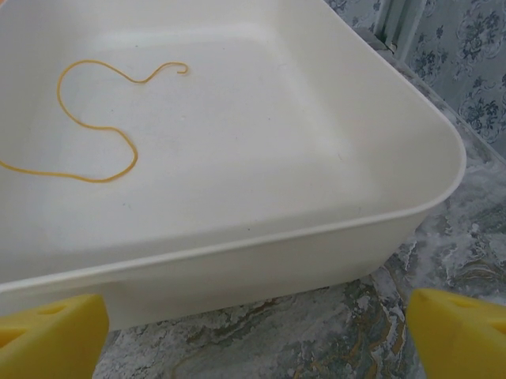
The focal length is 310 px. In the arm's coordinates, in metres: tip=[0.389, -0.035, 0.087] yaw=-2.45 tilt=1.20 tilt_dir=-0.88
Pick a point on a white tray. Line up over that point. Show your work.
White tray: at (294, 159)
Going straight down, the gripper lands at: (257, 368)
Gap right in the picture ~ 0.030 m
Gap up in the picture ~ 0.140 m
Picture right, in the arm's axes = (cos(yaw), sin(yaw)) = (cos(-2.45), sin(-2.45)) = (-0.770, -0.638)
Picture up, in the arm's axes = (-sin(yaw), cos(yaw)) = (0.638, -0.770)
Move = gap right * picture right + gap up * picture up = 0.030 * (-0.770, -0.638) + 0.140 * (0.638, -0.770) = (0.066, -0.127) m
Target = tip + move = (0.389, -0.035) + (0.066, -0.127) = (0.455, -0.162) m
Distance to move = sqrt(0.066**2 + (-0.127)**2) = 0.143 m
Lined up to begin with (within 0.02 m)? 0.143 >= 0.02, so no
